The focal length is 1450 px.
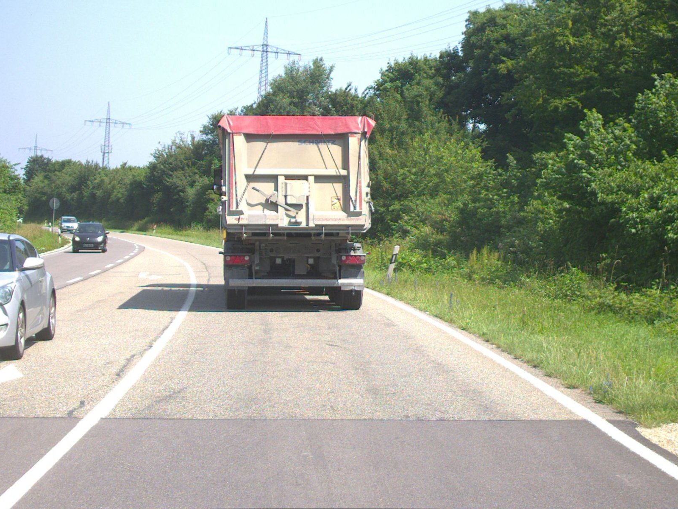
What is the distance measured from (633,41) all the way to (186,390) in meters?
35.2

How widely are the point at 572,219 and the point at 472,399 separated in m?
24.9

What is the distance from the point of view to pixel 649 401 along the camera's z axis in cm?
1196

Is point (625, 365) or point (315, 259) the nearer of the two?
point (625, 365)

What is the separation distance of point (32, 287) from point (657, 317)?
992cm

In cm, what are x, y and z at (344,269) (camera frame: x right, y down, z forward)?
(9, 25, 2486)

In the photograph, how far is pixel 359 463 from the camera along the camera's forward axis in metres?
9.27

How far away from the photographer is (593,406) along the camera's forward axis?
40.7ft

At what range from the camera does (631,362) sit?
50.1 ft

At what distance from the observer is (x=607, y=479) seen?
8.94 m

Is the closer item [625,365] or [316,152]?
[625,365]

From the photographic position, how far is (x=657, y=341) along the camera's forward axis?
17.8 m

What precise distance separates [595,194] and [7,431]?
80.9ft

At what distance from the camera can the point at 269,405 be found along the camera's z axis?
12148mm

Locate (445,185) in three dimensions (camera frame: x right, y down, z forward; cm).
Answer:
(466, -301, 6349)

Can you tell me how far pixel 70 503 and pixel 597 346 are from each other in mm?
10738

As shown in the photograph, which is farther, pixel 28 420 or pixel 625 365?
pixel 625 365

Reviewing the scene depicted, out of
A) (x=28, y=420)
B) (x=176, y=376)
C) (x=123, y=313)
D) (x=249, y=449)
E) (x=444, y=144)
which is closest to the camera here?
(x=249, y=449)

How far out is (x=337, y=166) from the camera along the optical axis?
24368mm

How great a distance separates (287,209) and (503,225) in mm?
23027

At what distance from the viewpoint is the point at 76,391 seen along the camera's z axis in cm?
1303

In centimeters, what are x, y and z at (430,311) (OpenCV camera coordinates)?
(157, 98, 2493)

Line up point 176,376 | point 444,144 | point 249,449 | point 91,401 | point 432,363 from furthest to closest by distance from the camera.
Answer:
point 444,144, point 432,363, point 176,376, point 91,401, point 249,449
